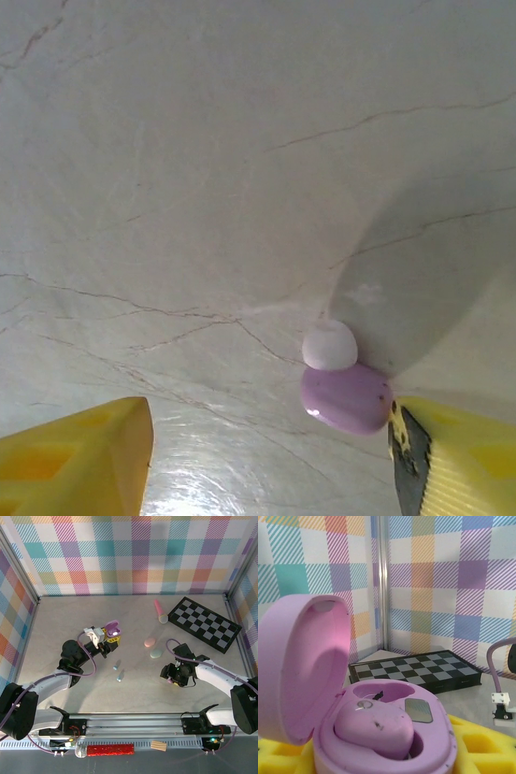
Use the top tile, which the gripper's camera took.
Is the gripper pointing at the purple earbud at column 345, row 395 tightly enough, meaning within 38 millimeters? Yes
